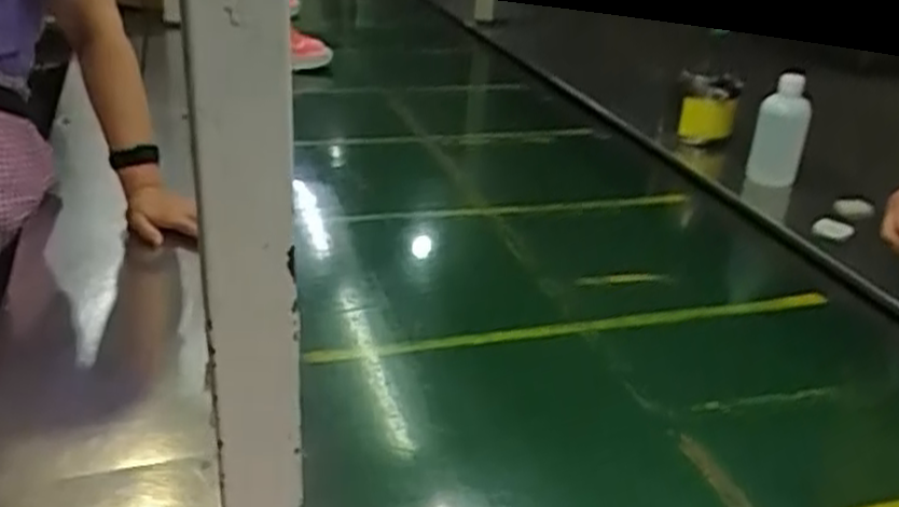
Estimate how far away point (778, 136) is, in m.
1.345
